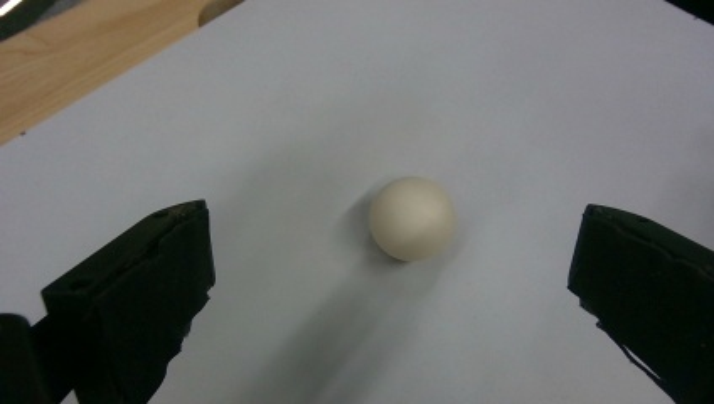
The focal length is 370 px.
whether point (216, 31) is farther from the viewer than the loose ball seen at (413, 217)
Yes.
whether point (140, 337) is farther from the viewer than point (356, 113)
No.
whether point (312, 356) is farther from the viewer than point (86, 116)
No.
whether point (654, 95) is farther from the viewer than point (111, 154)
Yes.
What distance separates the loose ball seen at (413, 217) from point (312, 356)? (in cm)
7.7 centimetres.
